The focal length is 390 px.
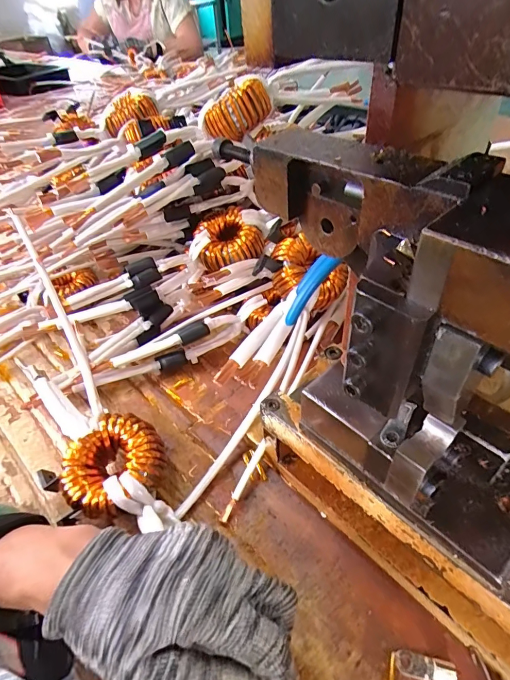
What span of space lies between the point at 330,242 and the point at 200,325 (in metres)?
0.222

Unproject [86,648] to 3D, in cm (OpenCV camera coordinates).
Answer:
(-8.0, 14.6, 18.3)

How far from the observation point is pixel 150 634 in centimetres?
17.4

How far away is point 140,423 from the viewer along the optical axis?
0.315 metres

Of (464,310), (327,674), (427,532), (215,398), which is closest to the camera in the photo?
(464,310)

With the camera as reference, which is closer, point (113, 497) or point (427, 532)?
point (427, 532)

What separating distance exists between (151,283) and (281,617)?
13.18 inches

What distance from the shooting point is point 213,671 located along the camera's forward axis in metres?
0.175

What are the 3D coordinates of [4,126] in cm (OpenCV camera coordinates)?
(-67.8, -57.9, 104.6)

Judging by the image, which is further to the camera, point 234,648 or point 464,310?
point 234,648

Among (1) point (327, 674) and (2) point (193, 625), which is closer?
(2) point (193, 625)

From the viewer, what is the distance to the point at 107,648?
0.580ft

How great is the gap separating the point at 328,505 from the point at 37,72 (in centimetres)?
175.0

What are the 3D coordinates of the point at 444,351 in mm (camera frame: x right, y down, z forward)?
(69, 4, 140)

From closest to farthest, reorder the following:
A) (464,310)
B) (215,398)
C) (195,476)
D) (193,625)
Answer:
(464,310)
(193,625)
(195,476)
(215,398)

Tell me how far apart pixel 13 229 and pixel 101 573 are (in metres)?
0.491

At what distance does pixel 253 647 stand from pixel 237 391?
241mm

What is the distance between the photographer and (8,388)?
42.1 cm

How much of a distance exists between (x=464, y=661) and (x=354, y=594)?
0.070 meters

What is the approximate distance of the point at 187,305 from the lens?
0.479 metres

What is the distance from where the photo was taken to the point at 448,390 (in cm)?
14.8

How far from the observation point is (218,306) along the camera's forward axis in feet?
1.410

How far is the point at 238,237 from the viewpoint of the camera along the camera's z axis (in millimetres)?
425
